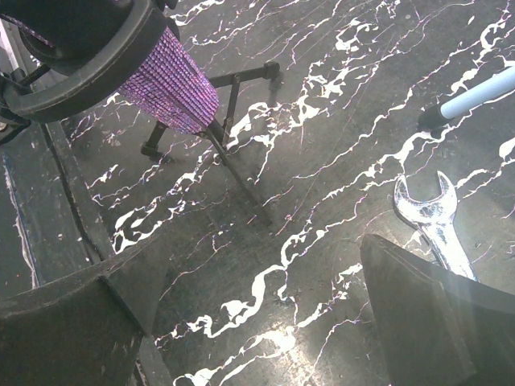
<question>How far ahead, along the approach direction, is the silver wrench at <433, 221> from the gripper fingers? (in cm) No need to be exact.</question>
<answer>8 centimetres.</answer>
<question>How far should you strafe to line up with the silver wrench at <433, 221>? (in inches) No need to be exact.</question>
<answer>5 inches to the right.</answer>
